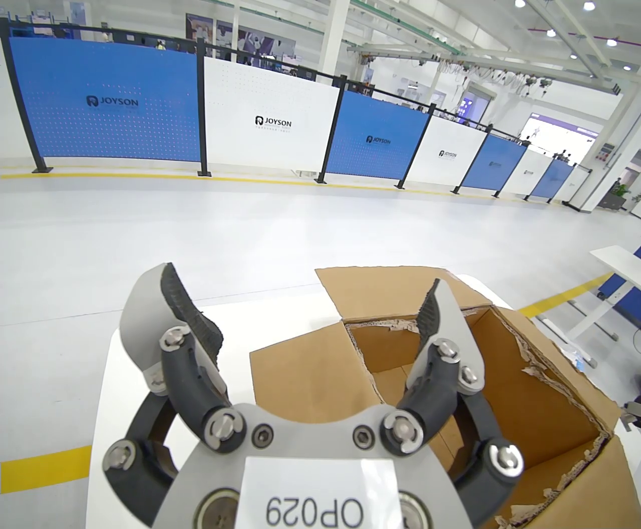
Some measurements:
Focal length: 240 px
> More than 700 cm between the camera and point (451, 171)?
no
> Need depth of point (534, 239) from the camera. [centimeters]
332.8 cm
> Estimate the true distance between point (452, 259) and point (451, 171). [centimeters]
232.1 cm
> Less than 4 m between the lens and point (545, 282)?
yes
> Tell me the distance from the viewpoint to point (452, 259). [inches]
91.1 in
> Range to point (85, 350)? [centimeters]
93.7 cm
